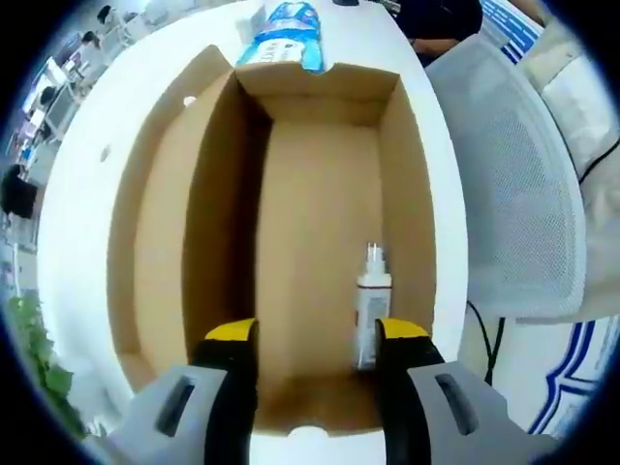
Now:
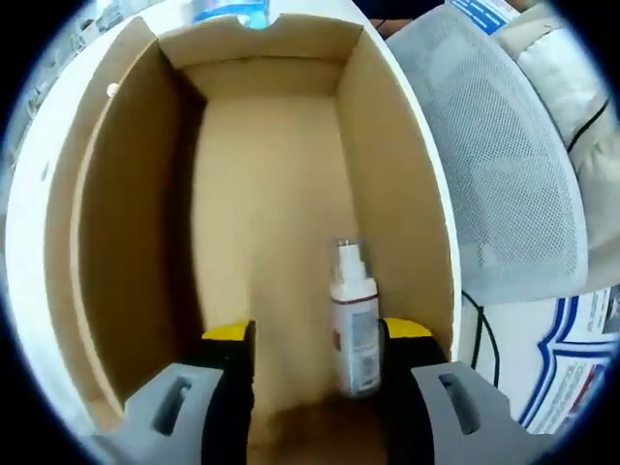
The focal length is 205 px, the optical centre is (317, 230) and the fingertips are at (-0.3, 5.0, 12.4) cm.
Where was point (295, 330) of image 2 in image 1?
[325, 306]
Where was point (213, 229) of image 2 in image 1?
[274, 224]
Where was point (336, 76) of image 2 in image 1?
[378, 111]
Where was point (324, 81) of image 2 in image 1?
[368, 116]
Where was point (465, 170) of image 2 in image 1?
[486, 196]
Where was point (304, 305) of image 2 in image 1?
[335, 288]
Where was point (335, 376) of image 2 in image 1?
[349, 347]
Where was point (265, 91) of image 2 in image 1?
[321, 119]
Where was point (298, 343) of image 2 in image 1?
[325, 316]
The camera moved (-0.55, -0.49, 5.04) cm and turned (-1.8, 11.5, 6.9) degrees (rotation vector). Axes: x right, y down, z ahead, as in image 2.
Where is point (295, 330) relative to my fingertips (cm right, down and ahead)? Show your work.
Same point in image 1: (325, 306)
Lens distortion: too large to triangulate
Estimated depth ≈ 13.5 cm
Right of the camera ≈ -1.6 cm
Down from the camera ≈ 7.2 cm
Offset = (right, down, depth) − fingertips = (-1.6, 7.2, 13.5) − (-0.3, 5.0, 12.4) = (-1.3, 2.2, 1.1) cm
Between the fingers? no
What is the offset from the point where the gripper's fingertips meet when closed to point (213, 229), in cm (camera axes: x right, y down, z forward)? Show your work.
Same point in image 1: (274, 224)
Lens distortion: too large to triangulate
Estimated depth ≈ 13.4 cm
Right of the camera ≈ -7.5 cm
Down from the camera ≈ -0.1 cm
Offset = (right, down, depth) − fingertips = (-7.5, -0.1, 13.4) − (-0.3, 5.0, 12.4) = (-7.2, -5.1, 1.0) cm
Between the fingers? no
